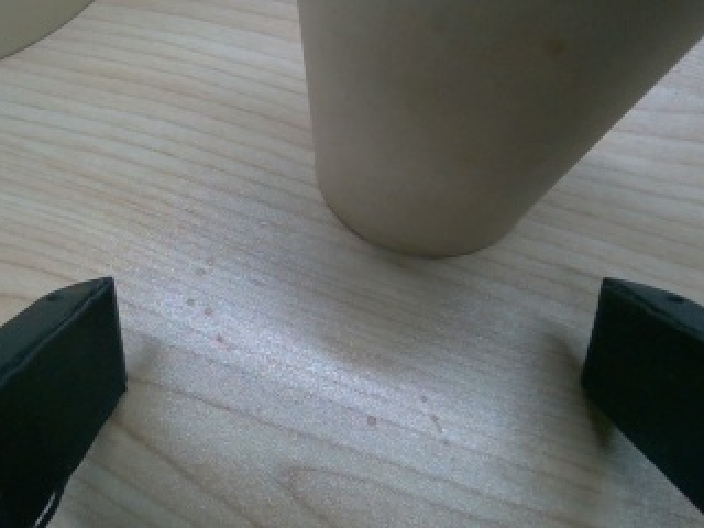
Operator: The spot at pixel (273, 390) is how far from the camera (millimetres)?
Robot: ~97 mm
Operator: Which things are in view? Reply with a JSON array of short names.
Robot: ["beige tapered cup", "part of another pale object", "light wood-grain surface", "two dark gripper fingers"]
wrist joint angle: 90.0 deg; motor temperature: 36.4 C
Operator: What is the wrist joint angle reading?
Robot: 90.0 degrees
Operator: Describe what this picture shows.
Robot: Two dark gripper fingers are held open over a light wood-grain surface, with a beige tapered cup in front of them and the edge of another pale object in the top left corner.
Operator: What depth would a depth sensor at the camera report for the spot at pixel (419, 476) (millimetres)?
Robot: ~93 mm
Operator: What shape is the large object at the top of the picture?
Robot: It is round and tapered, narrowing toward its base.
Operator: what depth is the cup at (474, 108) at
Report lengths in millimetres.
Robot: ~65 mm
